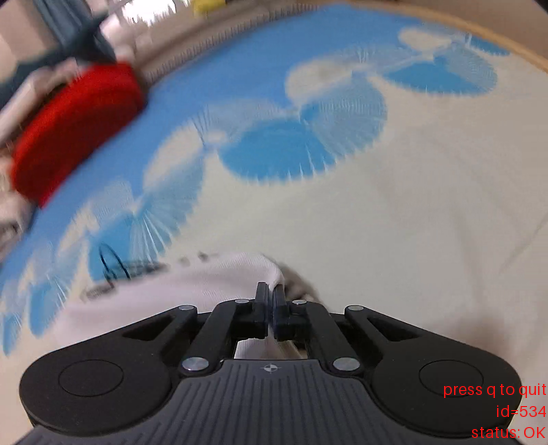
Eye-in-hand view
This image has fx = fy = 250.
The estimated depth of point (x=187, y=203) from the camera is 33.2 centimetres.
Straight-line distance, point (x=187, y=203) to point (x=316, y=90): 27.7 centimetres.
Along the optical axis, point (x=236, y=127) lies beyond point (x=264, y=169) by 8.4 centimetres.
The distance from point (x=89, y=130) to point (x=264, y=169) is 68.2 centimetres.
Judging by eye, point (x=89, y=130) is 61.0 centimetres from the camera.
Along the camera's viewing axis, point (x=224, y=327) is 7.9 centimetres out.
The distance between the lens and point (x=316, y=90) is 37.8 centimetres.
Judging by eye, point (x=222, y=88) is 52.2 centimetres from the camera.
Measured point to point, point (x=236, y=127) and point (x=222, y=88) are 21.0 centimetres apart.
